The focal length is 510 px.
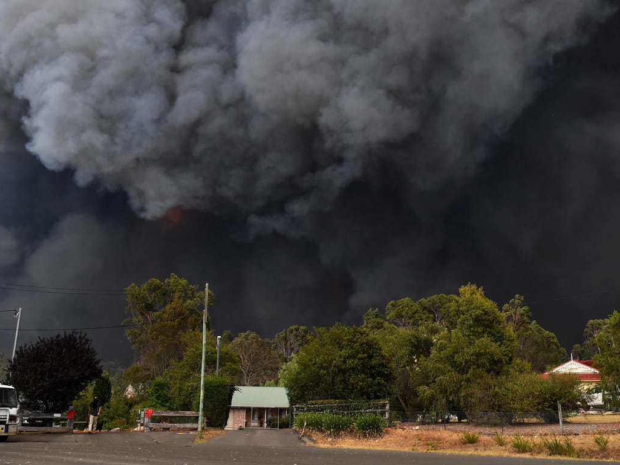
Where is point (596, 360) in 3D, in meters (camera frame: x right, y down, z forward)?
(18.69, 8.39, 34.92)

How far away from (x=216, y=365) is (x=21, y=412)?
28693 mm

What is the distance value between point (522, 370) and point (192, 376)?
29.9 meters

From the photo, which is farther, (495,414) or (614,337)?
(614,337)

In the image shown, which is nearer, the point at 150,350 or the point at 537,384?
the point at 537,384

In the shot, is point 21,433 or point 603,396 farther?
point 603,396

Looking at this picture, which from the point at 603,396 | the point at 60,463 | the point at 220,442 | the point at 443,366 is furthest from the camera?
the point at 443,366

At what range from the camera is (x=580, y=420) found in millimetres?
32114

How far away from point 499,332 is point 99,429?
3246 centimetres

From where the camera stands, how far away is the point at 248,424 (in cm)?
5482

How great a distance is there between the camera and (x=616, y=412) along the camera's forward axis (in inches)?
1158

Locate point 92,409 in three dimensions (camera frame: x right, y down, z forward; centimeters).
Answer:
(-1363, 1112, 3084)

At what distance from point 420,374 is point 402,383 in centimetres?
219

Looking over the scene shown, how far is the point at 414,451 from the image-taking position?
19.8m

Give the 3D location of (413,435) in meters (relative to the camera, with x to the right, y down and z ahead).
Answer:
(4.72, 9.35, 23.86)

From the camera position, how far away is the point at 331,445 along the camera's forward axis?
2160cm

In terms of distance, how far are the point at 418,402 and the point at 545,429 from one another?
19081 millimetres

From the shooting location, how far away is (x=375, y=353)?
37.0 meters

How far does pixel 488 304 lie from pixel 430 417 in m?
15.9

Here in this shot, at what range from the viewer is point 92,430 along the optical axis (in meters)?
29.3

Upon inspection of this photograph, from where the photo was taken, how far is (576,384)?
3340cm

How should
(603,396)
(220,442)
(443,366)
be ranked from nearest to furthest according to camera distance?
(220,442) → (603,396) → (443,366)

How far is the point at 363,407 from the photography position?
26.7m
